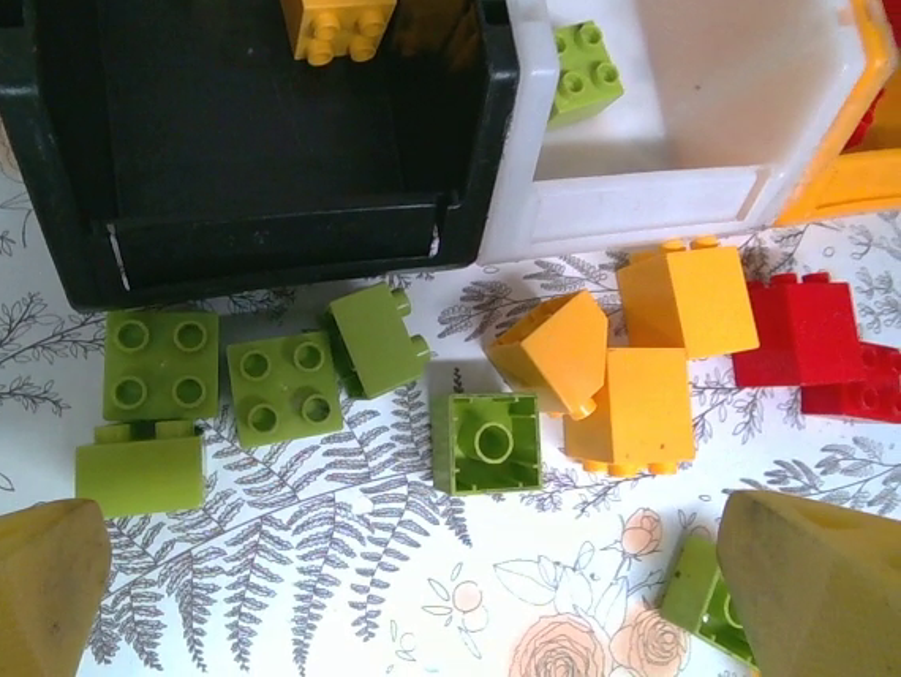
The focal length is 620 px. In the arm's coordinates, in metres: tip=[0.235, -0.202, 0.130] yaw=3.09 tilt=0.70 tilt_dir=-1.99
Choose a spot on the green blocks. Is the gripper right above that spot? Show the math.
Green blocks: pixel (285, 389)
Going straight down, the gripper lands at: (308, 469)
Gap right in the picture ≈ -0.010 m
Gap up in the picture ≈ 0.026 m
Picture right, in the arm's axes = (cos(yaw), sin(yaw)) = (cos(3.09), sin(3.09)) = (-0.999, 0.052)
Picture up, in the arm's axes = (-sin(yaw), cos(yaw)) = (-0.052, -0.999)
Move = gap right · picture right + gap up · picture up = -0.010 · (-0.999, 0.052) + 0.026 · (-0.052, -0.999) = (0.009, -0.026) m
New position = tip + move = (0.235, -0.202) + (0.009, -0.026) = (0.244, -0.228) m
Distance to move = √(0.009² + (-0.026)²) = 0.028 m
Lined up (within 0.02 m)? 0.028 ≥ 0.02, so no
